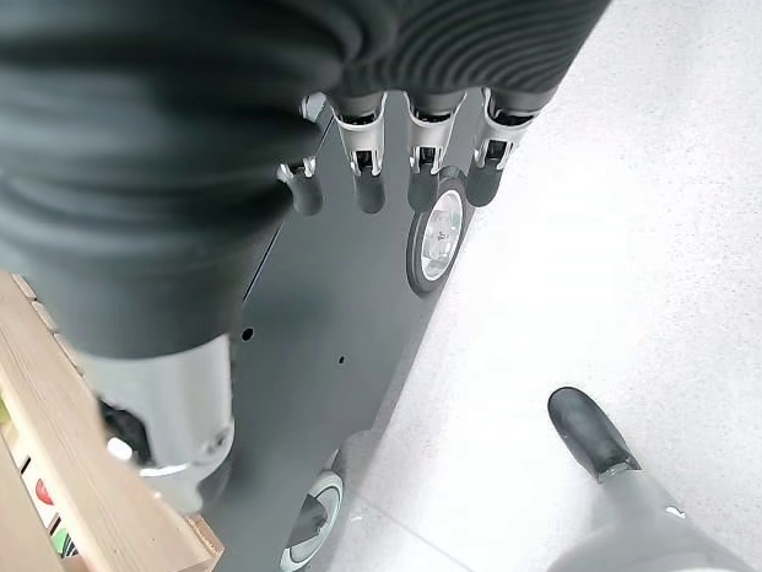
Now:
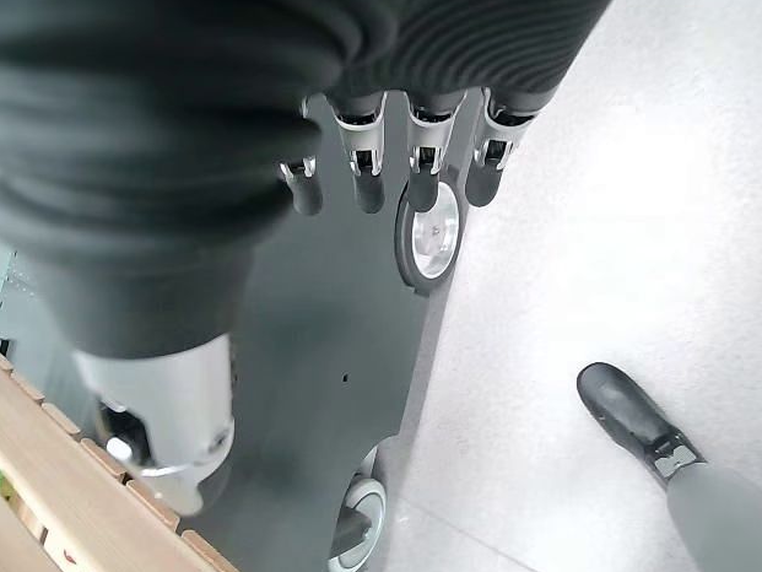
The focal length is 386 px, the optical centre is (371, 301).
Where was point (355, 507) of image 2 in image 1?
[316, 497]
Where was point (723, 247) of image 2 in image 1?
[695, 297]
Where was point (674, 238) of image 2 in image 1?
[654, 282]
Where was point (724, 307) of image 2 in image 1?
[689, 350]
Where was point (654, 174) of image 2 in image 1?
[644, 223]
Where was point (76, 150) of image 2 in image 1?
on the gripper
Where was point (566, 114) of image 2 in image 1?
[574, 154]
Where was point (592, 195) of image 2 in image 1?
[586, 231]
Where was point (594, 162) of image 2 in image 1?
[593, 202]
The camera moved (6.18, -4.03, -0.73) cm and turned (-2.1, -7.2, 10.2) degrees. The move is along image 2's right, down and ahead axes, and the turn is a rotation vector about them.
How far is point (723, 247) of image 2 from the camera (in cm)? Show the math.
Match in image 1: (695, 297)
Lens distortion: small
Corrected for the turn = (695, 297) rotated by (2.1, 7.2, -10.2) degrees = (781, 212)
Disparity in x = 781 - 723 = 58 px
Pixels from centre = 781 - 371 = 410 px
Depth = (focal length × move right - pixels from centre × move ahead) / disparity = (386 × 6.18 - 410 × (-0.73)) / 58 = (2385.48 - (-299.3)) / 58 = 2684.78 / 58 = 46.3 cm
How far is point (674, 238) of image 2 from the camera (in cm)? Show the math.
Match in image 1: (654, 282)
Lens distortion: small
Corrected for the turn = (654, 282) rotated by (2.1, 7.2, -10.2) degrees = (728, 205)
Disparity in x = 728 - 674 = 54 px
Pixels from centre = 728 - 371 = 357 px
Depth = (focal length × move right - pixels from centre × move ahead) / disparity = (386 × 6.18 - 357 × (-0.73)) / 54 = (2385.48 - (-260.61)) / 54 = 2646.09 / 54 = 49.0 cm
